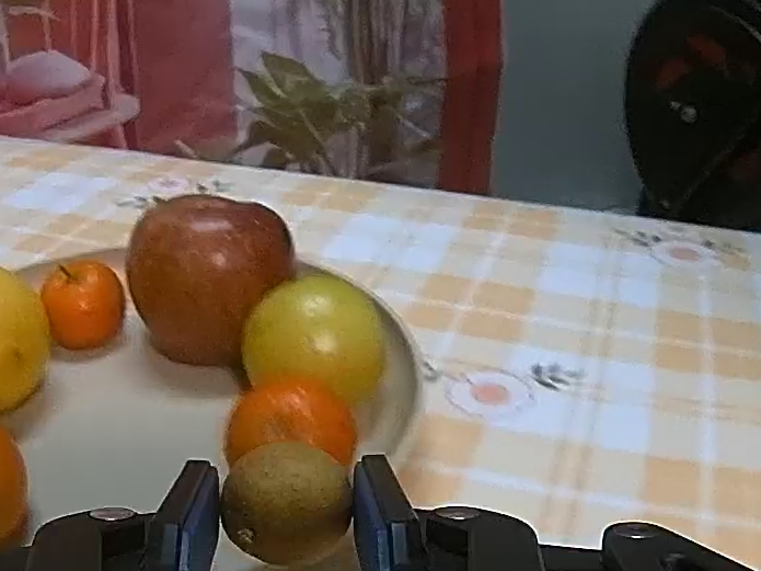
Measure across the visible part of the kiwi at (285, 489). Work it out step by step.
True size ≈ 2.2 cm
Edges: (285, 443), (285, 566)
Size in pixels = 566 − 443 = 123 px
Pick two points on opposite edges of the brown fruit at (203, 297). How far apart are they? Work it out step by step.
True size ≈ 6.0 cm
Edges: (192, 363), (222, 197)
Size in pixels = √((222 − 192)² + (363 − 197)²) = 169 px
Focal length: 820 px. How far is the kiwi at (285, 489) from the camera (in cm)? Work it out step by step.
Distance from the camera = focal length × true size / size in pixels = 820 × 2.2 / 123 = 14.7 cm
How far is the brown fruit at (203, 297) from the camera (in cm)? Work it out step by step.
Distance from the camera = focal length × true size / size in pixels = 820 × 6.0 / 169 = 29.1 cm
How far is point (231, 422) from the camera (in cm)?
23.2
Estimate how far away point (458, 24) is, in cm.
97.2
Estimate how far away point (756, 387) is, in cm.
27.4
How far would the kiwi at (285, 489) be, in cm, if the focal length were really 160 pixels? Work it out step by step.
Distance from the camera = focal length × true size / size in pixels = 160 × 2.2 / 123 = 2.9 cm
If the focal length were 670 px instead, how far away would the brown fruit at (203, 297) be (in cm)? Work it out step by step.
Distance from the camera = focal length × true size / size in pixels = 670 × 6.0 / 169 = 23.8 cm
